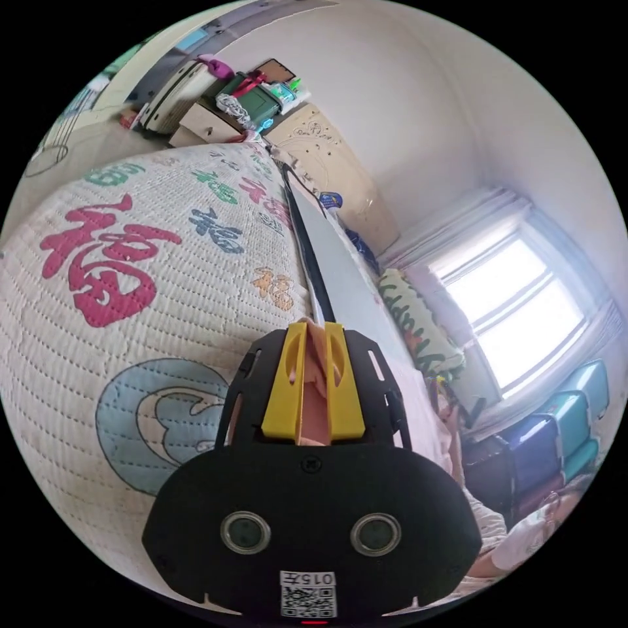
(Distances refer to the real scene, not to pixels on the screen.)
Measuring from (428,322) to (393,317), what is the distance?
30.5cm

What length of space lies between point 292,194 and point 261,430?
3.355 ft

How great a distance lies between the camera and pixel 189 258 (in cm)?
16.4

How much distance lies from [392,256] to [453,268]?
36.37 inches

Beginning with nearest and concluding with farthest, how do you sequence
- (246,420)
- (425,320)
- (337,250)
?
(246,420) → (337,250) → (425,320)

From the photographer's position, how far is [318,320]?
0.983 ft

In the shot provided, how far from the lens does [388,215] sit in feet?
7.715

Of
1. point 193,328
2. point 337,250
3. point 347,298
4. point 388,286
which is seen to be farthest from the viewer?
point 388,286

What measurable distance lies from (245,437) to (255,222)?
15.14 inches

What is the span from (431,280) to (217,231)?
1899mm

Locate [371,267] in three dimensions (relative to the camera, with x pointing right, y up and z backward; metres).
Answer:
(0.734, 0.711, -2.339)

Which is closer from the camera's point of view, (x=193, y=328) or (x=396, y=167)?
(x=193, y=328)

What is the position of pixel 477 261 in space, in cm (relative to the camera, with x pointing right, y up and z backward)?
(228.9, 82.8, -192.7)

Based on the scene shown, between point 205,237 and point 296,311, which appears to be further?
point 296,311

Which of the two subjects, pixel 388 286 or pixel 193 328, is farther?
pixel 388 286

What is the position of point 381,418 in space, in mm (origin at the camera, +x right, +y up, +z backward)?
(26, -39, -64)

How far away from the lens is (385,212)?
231.6 centimetres

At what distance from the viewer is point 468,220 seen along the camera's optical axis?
1.784m

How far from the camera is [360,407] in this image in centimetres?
6.9

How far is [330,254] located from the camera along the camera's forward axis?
65.0 cm

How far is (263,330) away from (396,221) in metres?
3.012

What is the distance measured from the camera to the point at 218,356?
146 millimetres

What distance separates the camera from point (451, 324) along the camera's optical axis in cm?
127.7
